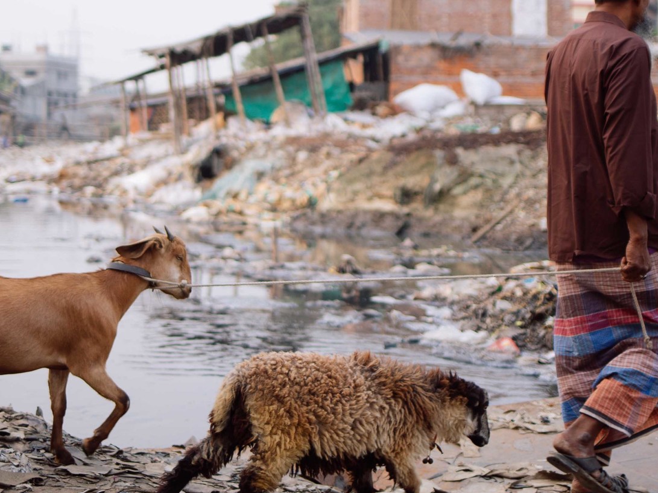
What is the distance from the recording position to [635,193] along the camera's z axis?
13.1 ft

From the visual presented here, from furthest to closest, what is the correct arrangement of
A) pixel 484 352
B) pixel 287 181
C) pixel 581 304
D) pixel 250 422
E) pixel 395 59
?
pixel 395 59 → pixel 287 181 → pixel 484 352 → pixel 581 304 → pixel 250 422

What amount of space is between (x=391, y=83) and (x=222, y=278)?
19642 millimetres

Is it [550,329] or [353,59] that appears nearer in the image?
[550,329]

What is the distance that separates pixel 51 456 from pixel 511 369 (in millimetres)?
4239

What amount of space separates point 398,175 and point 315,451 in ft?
57.6

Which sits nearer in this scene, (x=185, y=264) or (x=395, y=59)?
(x=185, y=264)

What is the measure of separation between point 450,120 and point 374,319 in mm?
17821

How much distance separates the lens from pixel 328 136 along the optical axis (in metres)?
25.4

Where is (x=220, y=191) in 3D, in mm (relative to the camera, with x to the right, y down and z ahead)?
(-2802, -1418, 24335)

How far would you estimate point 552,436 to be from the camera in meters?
5.43

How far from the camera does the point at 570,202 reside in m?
4.33

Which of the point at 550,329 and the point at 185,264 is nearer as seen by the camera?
the point at 185,264

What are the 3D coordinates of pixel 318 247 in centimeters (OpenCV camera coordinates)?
(-19, 0, 1626)

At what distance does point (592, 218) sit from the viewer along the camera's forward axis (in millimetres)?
4271

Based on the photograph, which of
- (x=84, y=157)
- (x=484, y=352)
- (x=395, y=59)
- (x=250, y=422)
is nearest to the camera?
(x=250, y=422)

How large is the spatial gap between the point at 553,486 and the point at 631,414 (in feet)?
2.14

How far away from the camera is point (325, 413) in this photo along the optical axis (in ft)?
12.0

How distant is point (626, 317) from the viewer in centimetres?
425

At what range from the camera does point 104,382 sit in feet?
15.0

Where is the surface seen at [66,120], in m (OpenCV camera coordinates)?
(-20.73, -9.99, 73.78)

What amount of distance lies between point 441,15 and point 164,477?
34.1 m

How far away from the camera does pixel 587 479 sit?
4198mm
